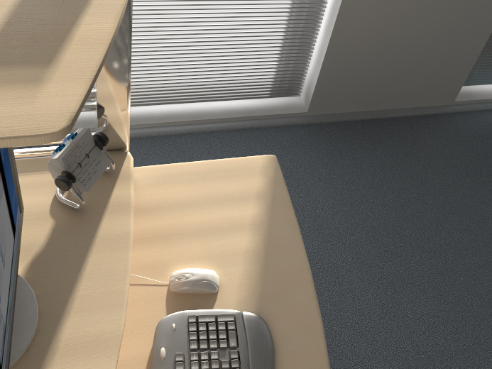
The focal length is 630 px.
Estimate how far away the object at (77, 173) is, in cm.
135.3
